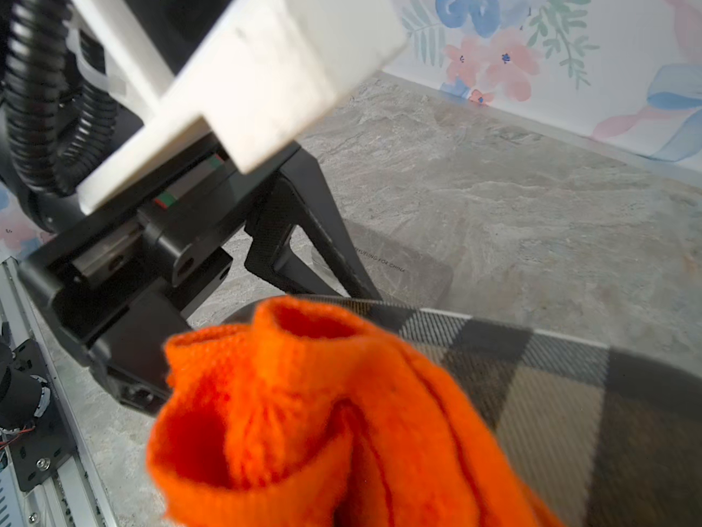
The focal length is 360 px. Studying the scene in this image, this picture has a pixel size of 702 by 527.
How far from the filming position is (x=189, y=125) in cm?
6.5

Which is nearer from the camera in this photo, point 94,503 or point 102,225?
point 102,225

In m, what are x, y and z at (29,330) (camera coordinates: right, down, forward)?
(-0.490, 0.096, 0.473)

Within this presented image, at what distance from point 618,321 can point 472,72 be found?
1.321 ft

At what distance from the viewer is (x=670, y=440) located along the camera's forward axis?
8.5 centimetres

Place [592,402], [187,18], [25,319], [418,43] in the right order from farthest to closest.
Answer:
[418,43] → [25,319] → [592,402] → [187,18]

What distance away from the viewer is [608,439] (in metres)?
0.085

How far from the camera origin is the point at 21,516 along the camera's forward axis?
34.2cm

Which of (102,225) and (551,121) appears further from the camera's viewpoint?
(551,121)

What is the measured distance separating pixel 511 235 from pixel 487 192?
0.071 meters

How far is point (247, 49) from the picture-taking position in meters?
0.053

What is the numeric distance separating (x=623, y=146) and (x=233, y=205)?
60.7cm

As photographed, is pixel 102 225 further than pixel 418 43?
No

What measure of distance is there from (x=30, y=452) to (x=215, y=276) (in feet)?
1.471

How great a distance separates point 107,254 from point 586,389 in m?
0.124

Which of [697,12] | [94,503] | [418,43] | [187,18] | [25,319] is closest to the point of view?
[187,18]

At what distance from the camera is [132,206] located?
100 millimetres

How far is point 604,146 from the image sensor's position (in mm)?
561

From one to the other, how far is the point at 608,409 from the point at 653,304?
420 mm

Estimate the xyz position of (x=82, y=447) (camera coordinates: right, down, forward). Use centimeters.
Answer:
(-32.2, 20.7, 38.3)

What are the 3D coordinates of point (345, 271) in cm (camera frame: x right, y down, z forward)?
(-0.3, 0.3, 13.9)

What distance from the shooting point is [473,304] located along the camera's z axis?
444 mm

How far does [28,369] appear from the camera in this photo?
43.4cm
